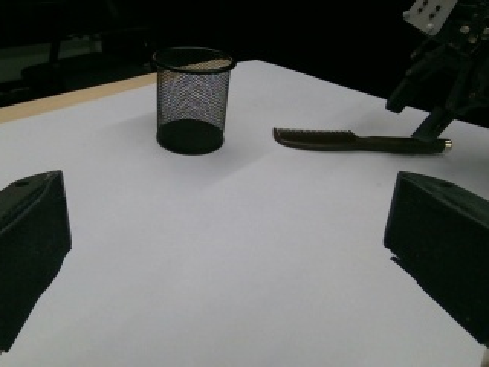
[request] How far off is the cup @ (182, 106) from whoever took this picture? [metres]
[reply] 0.348 metres
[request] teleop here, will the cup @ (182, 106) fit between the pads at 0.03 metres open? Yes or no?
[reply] no
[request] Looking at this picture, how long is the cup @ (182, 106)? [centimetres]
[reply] 12.6 centimetres
